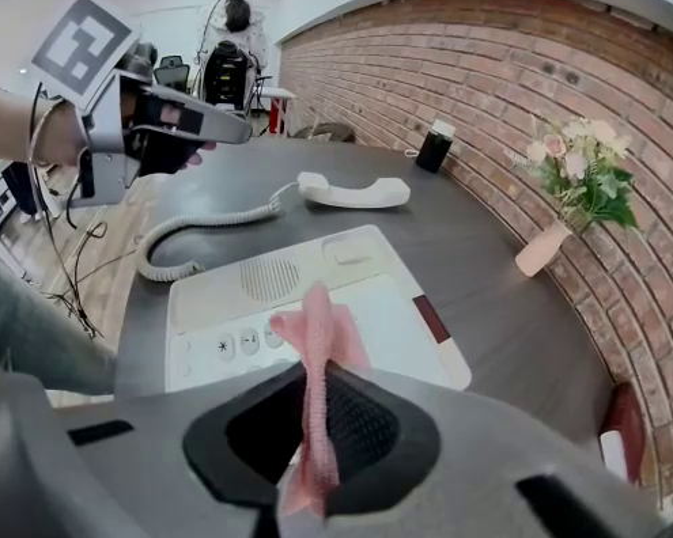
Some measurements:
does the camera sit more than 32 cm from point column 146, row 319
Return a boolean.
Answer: false
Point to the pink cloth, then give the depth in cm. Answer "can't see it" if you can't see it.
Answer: column 317, row 368, 10.2 cm
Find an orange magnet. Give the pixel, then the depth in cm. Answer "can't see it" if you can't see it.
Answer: can't see it
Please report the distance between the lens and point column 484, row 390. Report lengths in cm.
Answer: 18.8 cm
